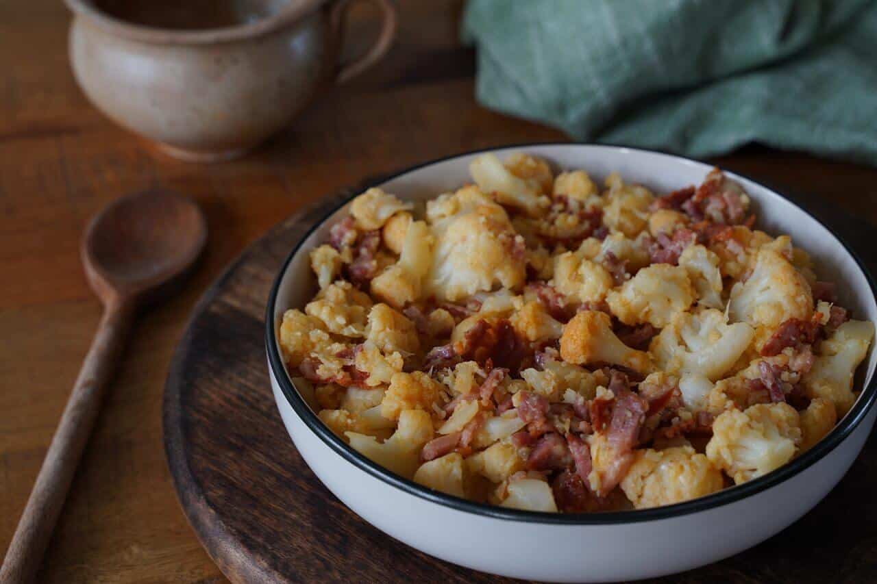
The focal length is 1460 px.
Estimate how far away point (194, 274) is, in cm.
62.1
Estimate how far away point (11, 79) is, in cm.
76.9
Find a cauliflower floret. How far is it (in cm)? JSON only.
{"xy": [670, 477], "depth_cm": 43.5}
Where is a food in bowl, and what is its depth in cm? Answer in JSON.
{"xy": [569, 342], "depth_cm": 47.8}
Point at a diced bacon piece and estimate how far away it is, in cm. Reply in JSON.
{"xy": [626, 420], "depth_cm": 44.7}
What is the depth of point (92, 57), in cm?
65.8
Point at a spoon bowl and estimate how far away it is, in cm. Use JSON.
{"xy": [142, 244], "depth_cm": 62.1}
